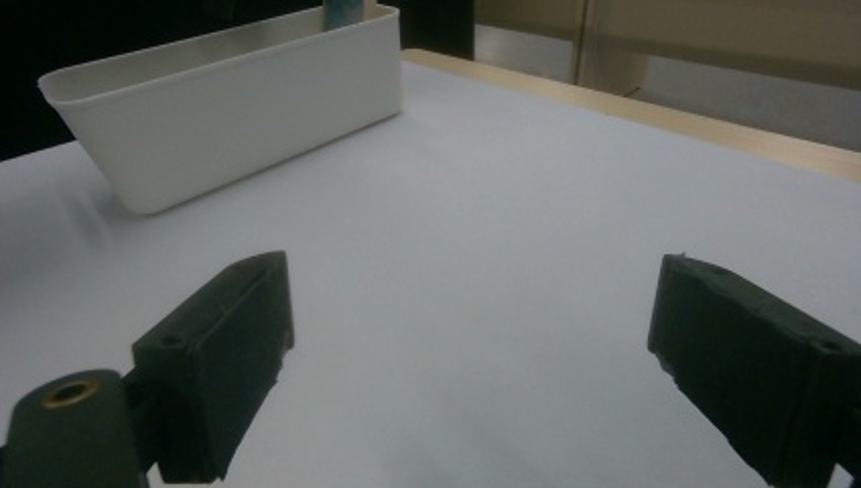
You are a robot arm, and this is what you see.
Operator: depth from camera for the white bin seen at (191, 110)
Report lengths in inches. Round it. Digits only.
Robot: 12
